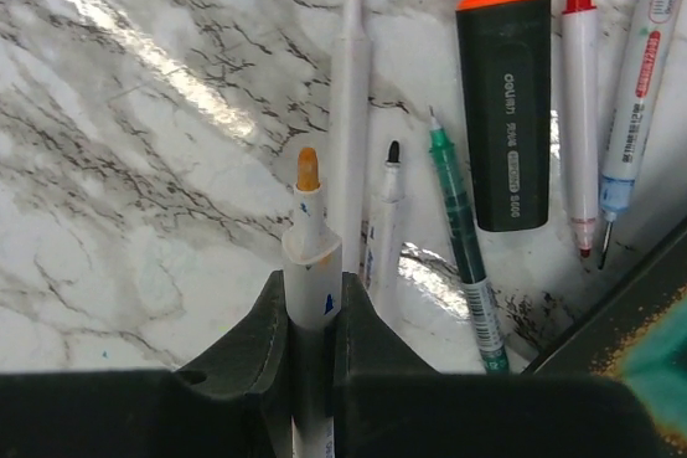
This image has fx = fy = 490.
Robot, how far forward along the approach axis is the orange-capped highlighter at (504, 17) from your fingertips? Something like 5.3 cm.
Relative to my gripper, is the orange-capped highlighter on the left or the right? It's right for the orange-capped highlighter.
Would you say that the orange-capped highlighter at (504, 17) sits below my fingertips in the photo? No.
